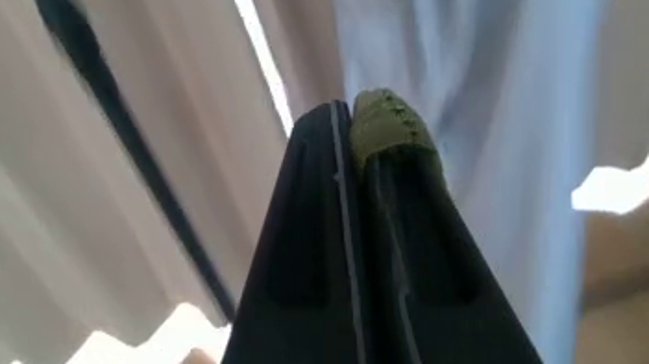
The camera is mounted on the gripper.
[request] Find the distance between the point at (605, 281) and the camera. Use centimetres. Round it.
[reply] 99
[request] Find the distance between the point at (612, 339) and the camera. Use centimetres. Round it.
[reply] 93
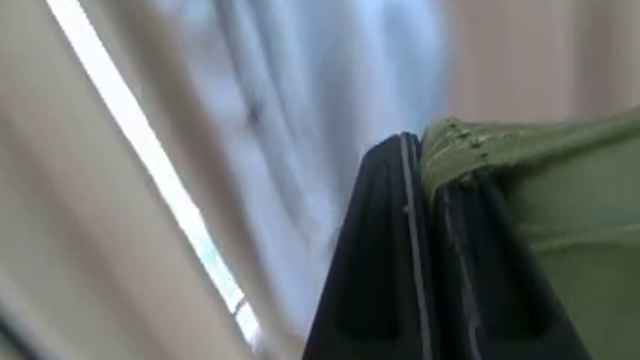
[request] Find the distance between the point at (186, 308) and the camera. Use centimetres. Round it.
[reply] 80
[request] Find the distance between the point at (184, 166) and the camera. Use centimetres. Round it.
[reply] 71
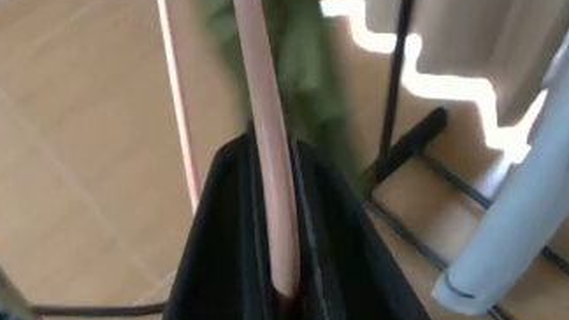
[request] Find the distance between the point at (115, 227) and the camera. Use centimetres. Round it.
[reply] 117
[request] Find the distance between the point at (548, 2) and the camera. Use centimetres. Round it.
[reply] 91
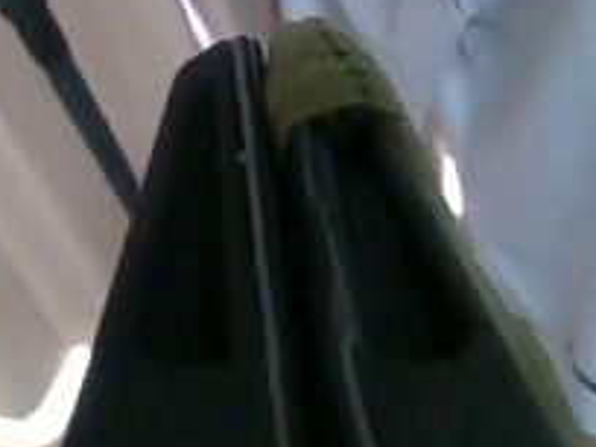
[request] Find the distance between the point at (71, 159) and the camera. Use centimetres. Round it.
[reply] 93
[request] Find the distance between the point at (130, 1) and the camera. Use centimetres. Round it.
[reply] 82
